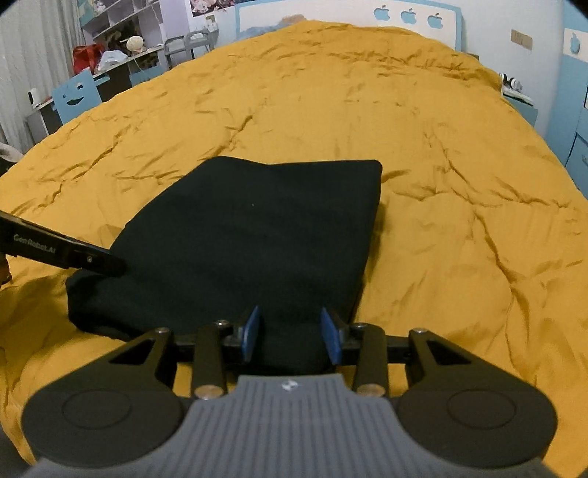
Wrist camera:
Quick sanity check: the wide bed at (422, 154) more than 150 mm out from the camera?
Yep
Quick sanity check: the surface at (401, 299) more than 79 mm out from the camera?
Yep
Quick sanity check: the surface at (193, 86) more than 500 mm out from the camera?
Yep
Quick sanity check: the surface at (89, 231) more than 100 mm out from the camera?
Yep
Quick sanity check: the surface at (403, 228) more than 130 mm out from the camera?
Yep
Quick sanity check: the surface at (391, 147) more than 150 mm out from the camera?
Yep
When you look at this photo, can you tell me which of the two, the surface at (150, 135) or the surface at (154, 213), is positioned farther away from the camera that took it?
The surface at (150, 135) is the farther one.
